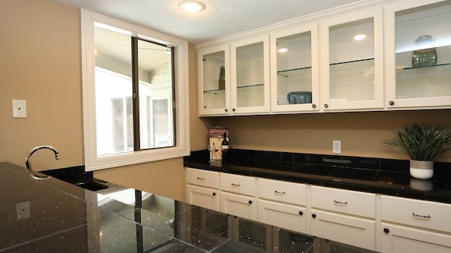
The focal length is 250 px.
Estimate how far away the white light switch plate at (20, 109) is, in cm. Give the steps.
Edges: (19, 99), (19, 118)
Actual size: about 12.0 cm
Apparent size = 118 - 99 = 19 px
Distance from the camera = focal length * actual size / apparent size = 250 * 12.0 / 19 = 157.9 cm
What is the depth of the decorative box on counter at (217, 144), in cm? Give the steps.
Edges: (218, 126), (217, 161)
Actual size: about 38.4 cm
Apparent size = sqrt((218 - 217)^2 + (161 - 126)^2) = 35 px
Distance from the camera = focal length * actual size / apparent size = 250 * 38.4 / 35 = 274.3 cm
